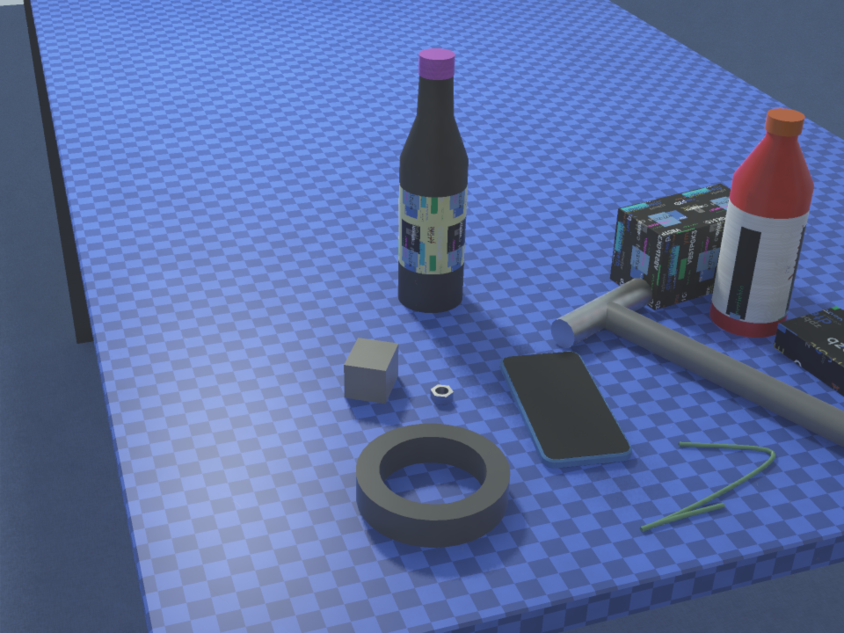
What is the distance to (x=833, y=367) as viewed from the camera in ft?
3.120

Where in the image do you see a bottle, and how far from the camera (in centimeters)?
(432, 194), 98.9 centimeters

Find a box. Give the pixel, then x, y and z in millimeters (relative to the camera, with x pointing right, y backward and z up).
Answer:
(672, 243), at (222, -1031, 65)

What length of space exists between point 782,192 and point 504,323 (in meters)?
0.261

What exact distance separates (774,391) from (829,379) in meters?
0.074

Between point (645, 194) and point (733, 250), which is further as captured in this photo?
point (645, 194)

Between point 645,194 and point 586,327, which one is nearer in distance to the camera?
point 586,327

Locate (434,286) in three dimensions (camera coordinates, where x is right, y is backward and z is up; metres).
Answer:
(0.011, -1.036, 0.027)

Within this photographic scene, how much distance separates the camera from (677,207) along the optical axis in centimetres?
107.5

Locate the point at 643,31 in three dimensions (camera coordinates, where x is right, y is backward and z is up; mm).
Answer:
(344, -1799, 443)

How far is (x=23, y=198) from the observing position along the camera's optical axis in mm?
3291

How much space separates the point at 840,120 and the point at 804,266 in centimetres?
305.5

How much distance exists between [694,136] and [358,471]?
0.795 meters

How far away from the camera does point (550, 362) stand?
0.968 m

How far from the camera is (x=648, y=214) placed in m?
1.062

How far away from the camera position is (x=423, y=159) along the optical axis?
0.978 meters

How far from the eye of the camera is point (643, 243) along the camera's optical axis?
1052 mm

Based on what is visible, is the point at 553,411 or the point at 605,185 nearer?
the point at 553,411

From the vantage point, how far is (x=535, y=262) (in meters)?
1.138
